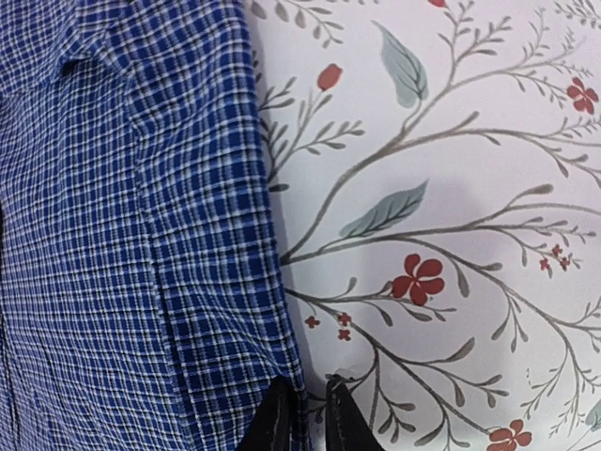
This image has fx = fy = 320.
Prompt: What move in the gripper's own frame would carry the fingertips to the dark blue checked shirt located at x=146, y=337?
a. right: 5.9 cm, up: 0.5 cm, forward: 1.4 cm
b. left: 5.9 cm, up: 0.5 cm, forward: 1.4 cm
Response: b.

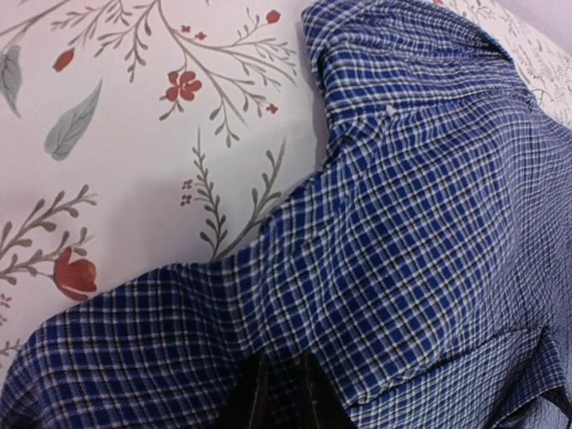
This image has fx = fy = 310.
Prompt: What move in the gripper's own frame would carry the fingertips to the cloth located at x=414, y=265?
a. left: 4.9 cm, down: 2.2 cm, forward: 2.5 cm
b. left: 4.9 cm, up: 2.2 cm, forward: 2.5 cm
c. right: 4.9 cm, down: 2.2 cm, forward: 2.5 cm
d. right: 4.9 cm, up: 2.2 cm, forward: 2.5 cm
Response: d.

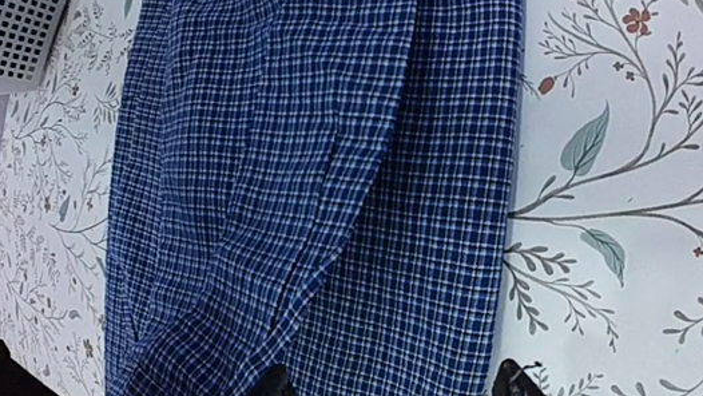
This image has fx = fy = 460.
Prompt: What move in the gripper's own frame would carry the fingertips to the cloth located at x=322, y=68?
a. left: 3.1 cm, up: 3.1 cm, forward: 15.1 cm
b. right: 3.1 cm, down: 3.1 cm, forward: 15.1 cm
c. right: 3.1 cm, up: 3.1 cm, forward: 15.1 cm
d. left: 3.1 cm, down: 3.1 cm, forward: 15.1 cm
Response: a.

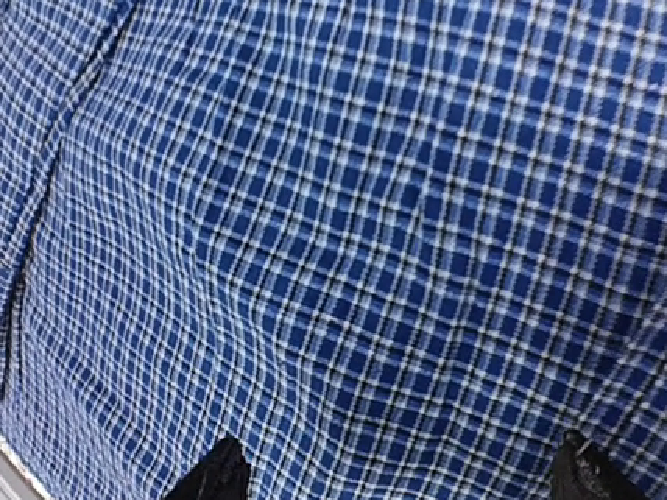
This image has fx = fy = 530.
Prompt: What move in the gripper's own frame would carry the fingertips to the dark blue checked shirt located at x=384, y=153?
a. left: 0.3 cm, down: 4.7 cm, forward: 4.0 cm
b. left: 0.3 cm, up: 4.7 cm, forward: 4.0 cm
Response: b.

